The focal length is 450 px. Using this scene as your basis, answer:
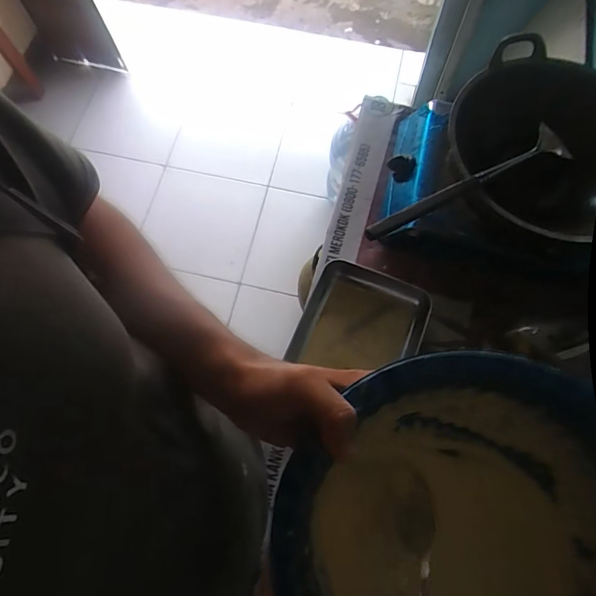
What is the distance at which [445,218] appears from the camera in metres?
0.742

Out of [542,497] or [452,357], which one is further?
[542,497]

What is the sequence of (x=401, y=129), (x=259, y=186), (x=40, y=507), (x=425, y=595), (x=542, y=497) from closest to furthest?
(x=425, y=595) → (x=40, y=507) → (x=542, y=497) → (x=401, y=129) → (x=259, y=186)

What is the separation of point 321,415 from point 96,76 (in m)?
2.282

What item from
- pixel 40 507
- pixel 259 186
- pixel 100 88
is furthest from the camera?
pixel 100 88

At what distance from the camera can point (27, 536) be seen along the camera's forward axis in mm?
261

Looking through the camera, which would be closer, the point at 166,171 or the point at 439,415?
the point at 439,415

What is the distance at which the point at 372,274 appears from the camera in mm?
781

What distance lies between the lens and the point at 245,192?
174.9 cm

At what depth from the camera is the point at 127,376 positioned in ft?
0.845

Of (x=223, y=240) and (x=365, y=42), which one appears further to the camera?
(x=365, y=42)

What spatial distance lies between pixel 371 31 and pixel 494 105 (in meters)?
1.663

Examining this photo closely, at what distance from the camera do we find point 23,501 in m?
0.260

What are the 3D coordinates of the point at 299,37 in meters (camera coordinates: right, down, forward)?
(0.005, -1.232, 2.109)

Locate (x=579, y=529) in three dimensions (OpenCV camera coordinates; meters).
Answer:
(0.191, 0.157, 0.303)

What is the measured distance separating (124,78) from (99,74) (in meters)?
0.149

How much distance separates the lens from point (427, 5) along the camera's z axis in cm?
210.4

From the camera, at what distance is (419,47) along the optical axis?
200.8 cm

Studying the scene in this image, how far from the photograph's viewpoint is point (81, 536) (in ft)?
0.904

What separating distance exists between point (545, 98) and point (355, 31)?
1.722 m

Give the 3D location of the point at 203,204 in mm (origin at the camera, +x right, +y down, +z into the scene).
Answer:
(-377, -375, 1782)

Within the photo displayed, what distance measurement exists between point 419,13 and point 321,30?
465mm

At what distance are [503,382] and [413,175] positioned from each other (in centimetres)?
61.6
